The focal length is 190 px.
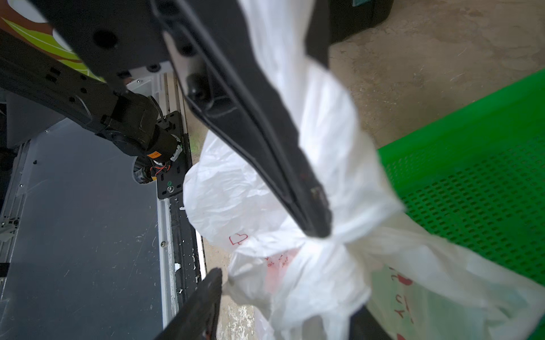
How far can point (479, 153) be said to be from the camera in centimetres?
27.3

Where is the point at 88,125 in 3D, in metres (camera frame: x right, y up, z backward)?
(-0.267, 0.059, -0.278)

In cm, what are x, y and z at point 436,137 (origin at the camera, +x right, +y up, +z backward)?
(18.4, 3.3, -21.3)

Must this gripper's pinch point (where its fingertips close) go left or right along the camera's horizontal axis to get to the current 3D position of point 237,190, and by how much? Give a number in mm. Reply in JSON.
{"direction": "left", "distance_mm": 20}

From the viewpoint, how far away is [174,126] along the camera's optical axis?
1.479ft

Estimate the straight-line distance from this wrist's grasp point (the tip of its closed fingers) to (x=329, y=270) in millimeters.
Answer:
43

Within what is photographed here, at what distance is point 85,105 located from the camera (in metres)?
0.266

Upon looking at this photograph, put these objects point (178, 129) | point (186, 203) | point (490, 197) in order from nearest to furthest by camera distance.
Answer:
point (186, 203), point (490, 197), point (178, 129)

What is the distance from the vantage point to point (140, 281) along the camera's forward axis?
1.162 ft

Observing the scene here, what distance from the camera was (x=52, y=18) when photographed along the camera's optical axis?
1.95 inches

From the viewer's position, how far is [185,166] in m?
0.406

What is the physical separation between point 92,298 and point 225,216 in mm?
454

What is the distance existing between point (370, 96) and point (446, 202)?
200 millimetres

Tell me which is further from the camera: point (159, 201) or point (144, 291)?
point (159, 201)

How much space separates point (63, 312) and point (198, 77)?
0.568m

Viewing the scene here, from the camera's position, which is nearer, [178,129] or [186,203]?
[186,203]

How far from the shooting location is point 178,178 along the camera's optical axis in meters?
0.398

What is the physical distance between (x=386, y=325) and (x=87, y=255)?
1.819 feet

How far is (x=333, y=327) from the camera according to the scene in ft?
0.217

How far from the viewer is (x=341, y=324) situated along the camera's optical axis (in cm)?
6.5

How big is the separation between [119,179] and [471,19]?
787 mm

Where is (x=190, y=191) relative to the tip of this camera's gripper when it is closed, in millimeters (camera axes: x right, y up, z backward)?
(-50, 38, -20)

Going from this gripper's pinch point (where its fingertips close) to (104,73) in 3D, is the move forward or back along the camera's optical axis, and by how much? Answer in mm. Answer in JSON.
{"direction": "back", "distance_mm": 23}

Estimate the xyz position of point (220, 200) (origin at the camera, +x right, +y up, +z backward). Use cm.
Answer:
(-3.0, -1.7, -11.4)

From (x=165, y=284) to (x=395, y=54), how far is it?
0.586m

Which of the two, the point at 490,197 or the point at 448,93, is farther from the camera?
the point at 448,93

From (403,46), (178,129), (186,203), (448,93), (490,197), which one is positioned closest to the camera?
(186,203)
